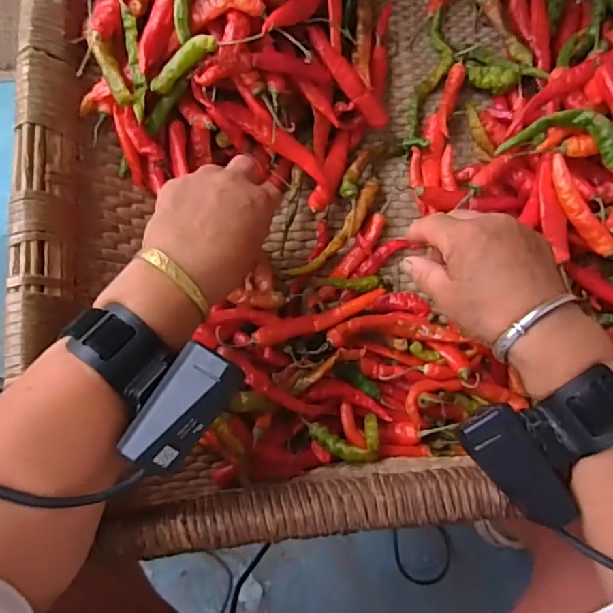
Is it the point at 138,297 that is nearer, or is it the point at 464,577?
the point at 138,297

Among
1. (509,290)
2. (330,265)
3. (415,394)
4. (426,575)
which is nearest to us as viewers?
(509,290)

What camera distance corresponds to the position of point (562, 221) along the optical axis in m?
0.422

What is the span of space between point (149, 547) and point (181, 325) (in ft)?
0.424

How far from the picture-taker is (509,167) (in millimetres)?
443

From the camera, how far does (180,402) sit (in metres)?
0.280

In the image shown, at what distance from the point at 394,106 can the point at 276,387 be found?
27.4 cm

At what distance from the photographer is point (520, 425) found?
0.981 ft

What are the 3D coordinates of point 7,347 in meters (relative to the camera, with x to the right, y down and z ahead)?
(-0.186, 0.025, 0.338)

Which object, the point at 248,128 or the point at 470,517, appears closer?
the point at 470,517

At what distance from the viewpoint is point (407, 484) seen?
0.329m

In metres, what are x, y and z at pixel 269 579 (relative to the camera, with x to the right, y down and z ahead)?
(-0.049, 0.357, 0.712)

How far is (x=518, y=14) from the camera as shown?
48.9cm

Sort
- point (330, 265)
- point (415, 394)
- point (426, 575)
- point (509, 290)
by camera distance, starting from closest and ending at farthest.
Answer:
point (509, 290)
point (415, 394)
point (330, 265)
point (426, 575)

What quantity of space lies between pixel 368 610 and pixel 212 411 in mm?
550

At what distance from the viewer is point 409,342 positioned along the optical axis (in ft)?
1.401

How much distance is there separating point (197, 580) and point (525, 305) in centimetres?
60.4

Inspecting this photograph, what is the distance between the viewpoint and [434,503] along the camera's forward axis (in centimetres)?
32.5

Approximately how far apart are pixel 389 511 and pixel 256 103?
0.996 feet

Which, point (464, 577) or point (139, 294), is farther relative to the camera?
point (464, 577)

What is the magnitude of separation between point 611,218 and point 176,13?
35.7 centimetres

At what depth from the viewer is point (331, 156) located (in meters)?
0.454

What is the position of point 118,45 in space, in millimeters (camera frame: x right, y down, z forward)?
(-141, -196, 409)
